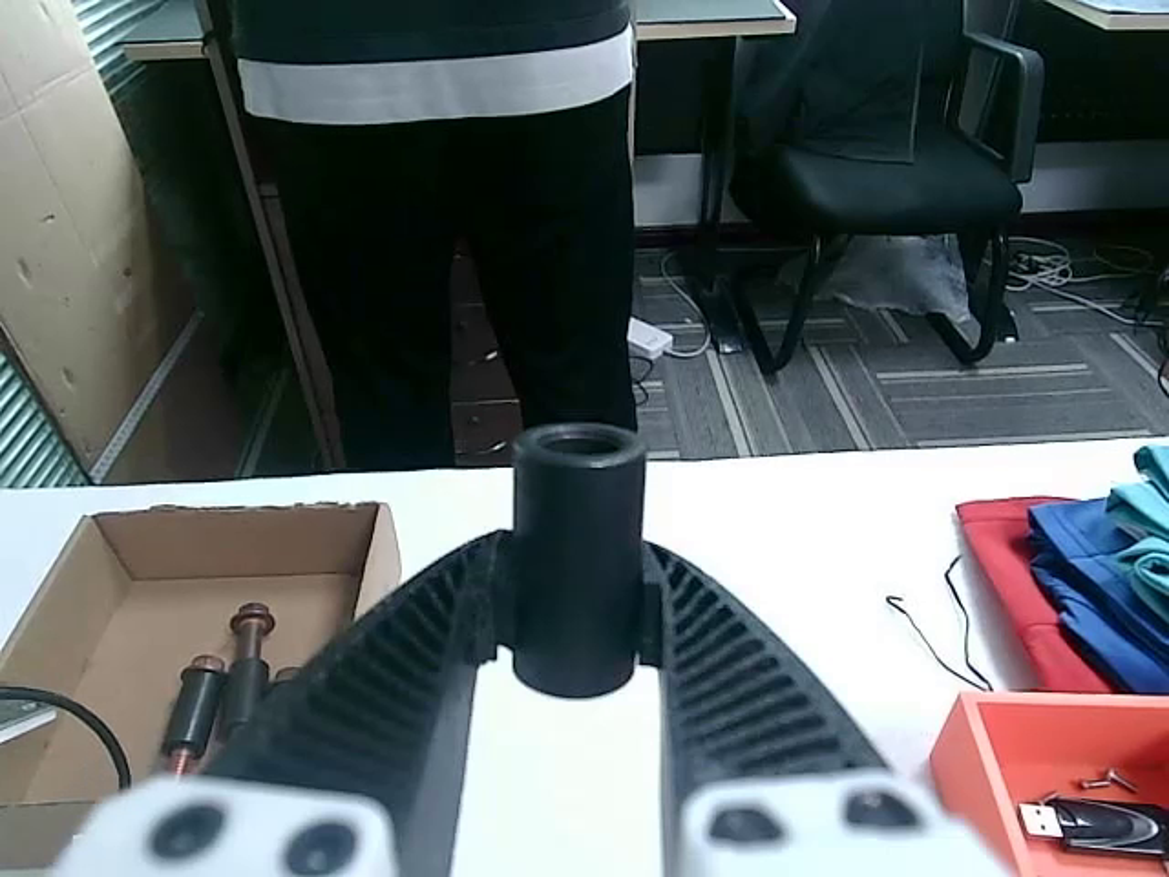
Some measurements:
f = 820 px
I'm curious how long the black sleeve is. (in inches) Answer in JSON. Answer: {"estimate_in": 1.8}
Quick check: width of the black sleeve, in inches? Answer in JSON. Answer: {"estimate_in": 0.8}
